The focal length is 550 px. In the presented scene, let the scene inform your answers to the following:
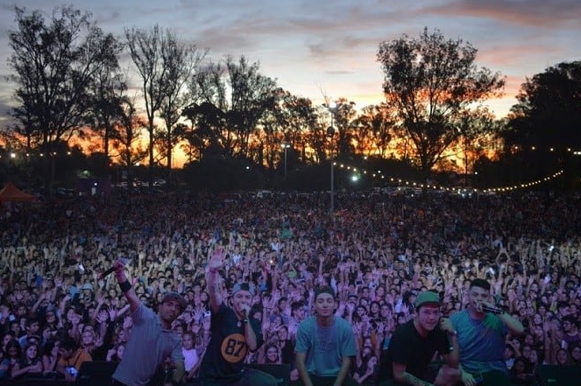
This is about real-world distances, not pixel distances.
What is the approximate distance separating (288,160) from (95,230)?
3634cm

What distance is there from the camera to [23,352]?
26.8 feet

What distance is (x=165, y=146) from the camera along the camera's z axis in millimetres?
39914

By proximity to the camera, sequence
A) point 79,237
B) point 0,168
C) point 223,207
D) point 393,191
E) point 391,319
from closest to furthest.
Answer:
point 391,319 → point 79,237 → point 223,207 → point 393,191 → point 0,168

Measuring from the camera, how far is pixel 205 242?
59.4 feet

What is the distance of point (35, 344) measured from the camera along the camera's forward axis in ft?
26.5

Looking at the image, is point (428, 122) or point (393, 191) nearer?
point (428, 122)

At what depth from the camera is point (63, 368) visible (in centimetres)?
735

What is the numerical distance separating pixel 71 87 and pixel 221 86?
1415 centimetres

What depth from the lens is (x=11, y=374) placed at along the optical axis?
25.7 feet

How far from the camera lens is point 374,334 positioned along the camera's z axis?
8.20 m

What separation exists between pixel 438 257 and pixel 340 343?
10804mm

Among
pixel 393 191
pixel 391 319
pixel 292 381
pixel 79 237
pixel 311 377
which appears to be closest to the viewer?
pixel 311 377

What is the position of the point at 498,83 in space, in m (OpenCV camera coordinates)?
(11.49, -6.06, 29.97)

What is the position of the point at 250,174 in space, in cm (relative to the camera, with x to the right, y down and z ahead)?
(-293, -134, 3975)

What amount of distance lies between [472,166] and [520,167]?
21.7m

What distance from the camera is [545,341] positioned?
26.6 ft

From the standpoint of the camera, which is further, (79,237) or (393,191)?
(393,191)

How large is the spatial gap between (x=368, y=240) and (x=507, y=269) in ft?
19.8

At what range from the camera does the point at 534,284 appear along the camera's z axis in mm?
11722

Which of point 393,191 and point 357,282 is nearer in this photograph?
point 357,282

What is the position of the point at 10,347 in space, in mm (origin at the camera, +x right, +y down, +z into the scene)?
(-4066, 2243, 8044)

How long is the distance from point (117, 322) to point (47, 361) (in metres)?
1.25
